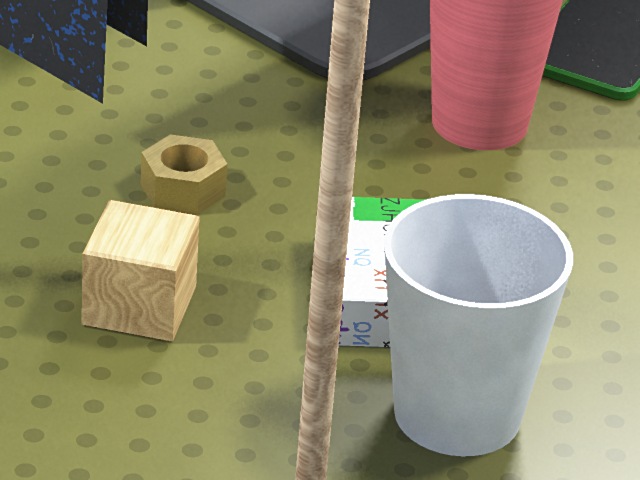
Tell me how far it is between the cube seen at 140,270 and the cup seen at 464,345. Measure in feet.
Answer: 0.6
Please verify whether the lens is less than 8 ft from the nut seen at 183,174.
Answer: Yes
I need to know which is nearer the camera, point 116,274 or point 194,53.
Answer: point 116,274
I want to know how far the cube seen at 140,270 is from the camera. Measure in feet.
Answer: 4.0
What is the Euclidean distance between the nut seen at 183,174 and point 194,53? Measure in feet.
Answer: 0.5
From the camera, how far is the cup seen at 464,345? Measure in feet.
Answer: 3.7
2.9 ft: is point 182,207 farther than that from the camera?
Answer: Yes
